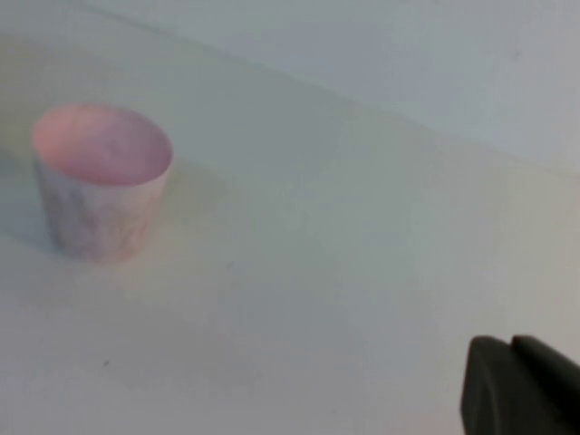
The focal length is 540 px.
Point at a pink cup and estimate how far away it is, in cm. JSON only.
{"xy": [103, 158], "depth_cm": 35.8}
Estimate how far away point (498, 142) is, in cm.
64.5
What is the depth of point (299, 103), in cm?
59.0
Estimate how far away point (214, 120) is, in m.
0.516
